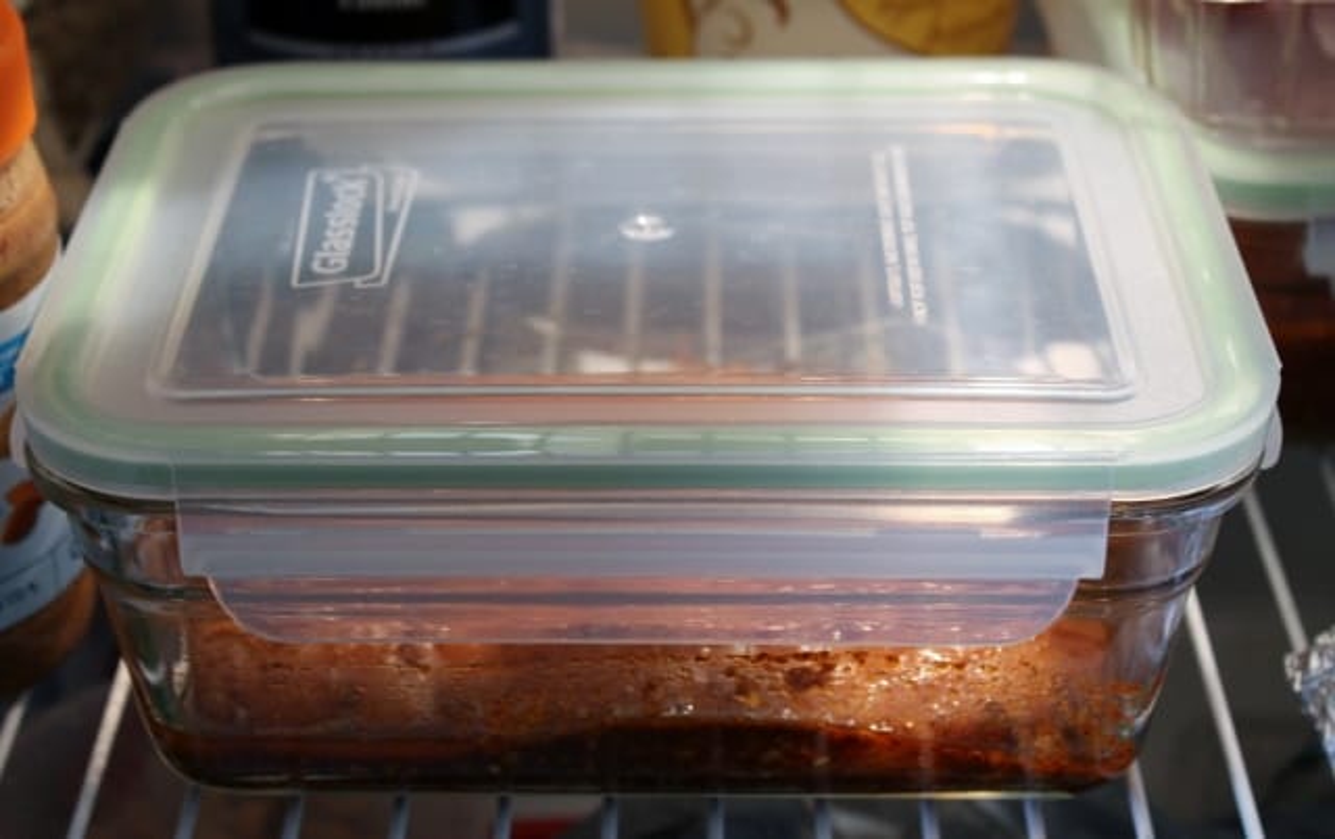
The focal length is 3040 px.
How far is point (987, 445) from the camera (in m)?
0.487
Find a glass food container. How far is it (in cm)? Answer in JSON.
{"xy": [645, 426], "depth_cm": 49.1}
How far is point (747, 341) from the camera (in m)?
0.519
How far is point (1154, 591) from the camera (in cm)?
50.5
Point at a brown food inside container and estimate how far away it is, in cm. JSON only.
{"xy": [653, 716], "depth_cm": 52.0}
